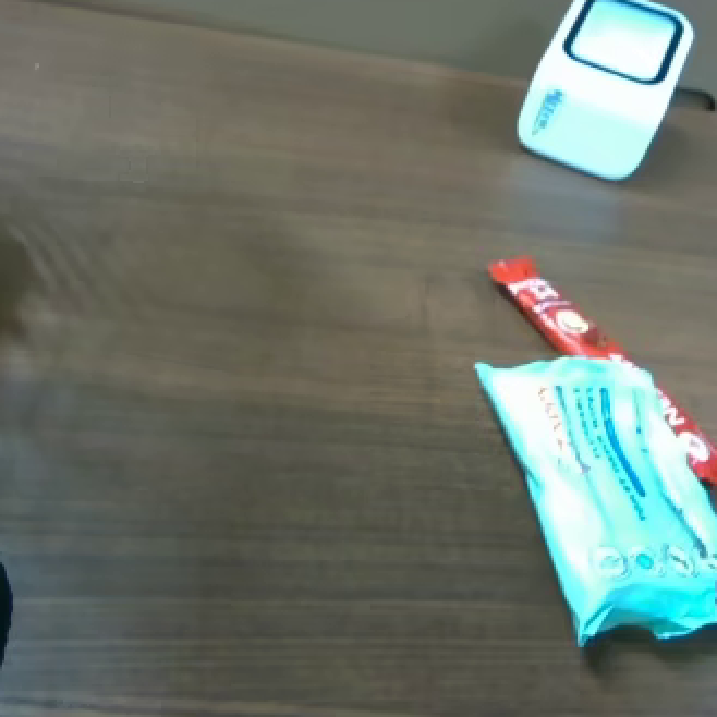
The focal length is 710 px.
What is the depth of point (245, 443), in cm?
28.5
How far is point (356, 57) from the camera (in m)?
0.576
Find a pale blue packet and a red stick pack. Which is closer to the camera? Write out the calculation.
Pale blue packet: at (639, 541), depth ≈ 25.3 cm
Red stick pack: at (572, 332), depth ≈ 35.2 cm
Depths: 25.3 < 35.2
Closer to the camera: pale blue packet
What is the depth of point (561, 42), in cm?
48.7
